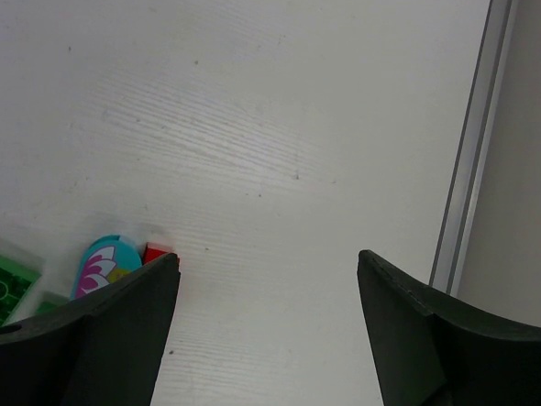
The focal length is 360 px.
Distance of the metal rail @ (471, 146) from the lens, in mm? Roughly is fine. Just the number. 409
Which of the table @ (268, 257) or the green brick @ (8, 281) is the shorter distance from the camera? green brick
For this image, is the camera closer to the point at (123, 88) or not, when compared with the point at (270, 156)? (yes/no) yes
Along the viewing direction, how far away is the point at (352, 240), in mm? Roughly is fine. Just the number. 344
